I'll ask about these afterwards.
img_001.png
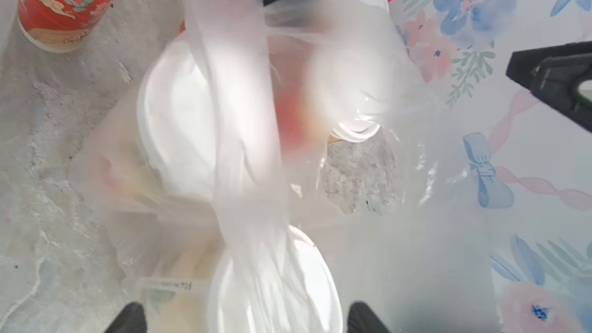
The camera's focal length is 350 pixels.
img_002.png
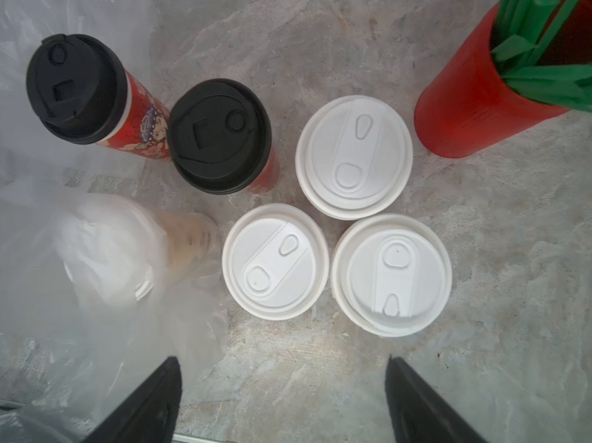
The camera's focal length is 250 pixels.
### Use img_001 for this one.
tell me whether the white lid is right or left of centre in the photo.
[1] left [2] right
[1] left

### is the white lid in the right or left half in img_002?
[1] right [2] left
[1] right

